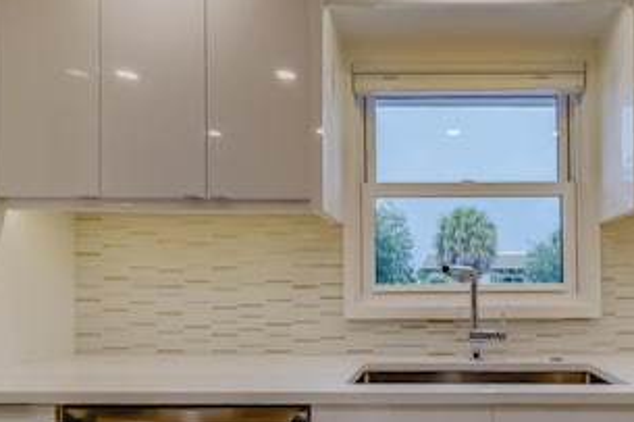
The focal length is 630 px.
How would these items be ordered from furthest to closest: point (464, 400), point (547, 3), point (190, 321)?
point (190, 321) > point (547, 3) > point (464, 400)

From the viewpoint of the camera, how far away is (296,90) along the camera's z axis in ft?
6.24

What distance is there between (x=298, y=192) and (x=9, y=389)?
2.97 feet

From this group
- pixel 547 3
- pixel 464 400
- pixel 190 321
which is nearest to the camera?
pixel 464 400

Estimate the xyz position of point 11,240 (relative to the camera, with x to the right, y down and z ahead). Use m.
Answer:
(-0.92, 0.10, 1.97)

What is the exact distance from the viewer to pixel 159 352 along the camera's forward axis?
2214 millimetres

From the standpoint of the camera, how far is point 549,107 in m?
2.30

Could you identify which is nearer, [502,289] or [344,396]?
[344,396]

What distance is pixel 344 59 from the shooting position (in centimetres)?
228

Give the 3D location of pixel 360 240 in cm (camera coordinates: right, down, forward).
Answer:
(16, 11, 225)

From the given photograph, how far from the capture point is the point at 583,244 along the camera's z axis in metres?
2.16

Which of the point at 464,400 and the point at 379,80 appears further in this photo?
the point at 379,80

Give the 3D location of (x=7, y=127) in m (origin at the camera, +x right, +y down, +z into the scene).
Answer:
(-0.89, -0.23, 1.94)

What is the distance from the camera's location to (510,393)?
4.65ft

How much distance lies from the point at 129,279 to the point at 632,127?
1699 millimetres

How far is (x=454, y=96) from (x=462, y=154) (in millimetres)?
205

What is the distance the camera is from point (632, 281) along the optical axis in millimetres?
2118

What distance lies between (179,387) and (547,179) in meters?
1.48

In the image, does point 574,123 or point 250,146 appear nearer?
point 250,146

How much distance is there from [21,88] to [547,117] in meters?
1.72

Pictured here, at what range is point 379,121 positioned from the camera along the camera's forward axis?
233 centimetres

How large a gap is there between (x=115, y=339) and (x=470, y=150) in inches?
56.2

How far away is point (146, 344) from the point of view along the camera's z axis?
7.29 feet
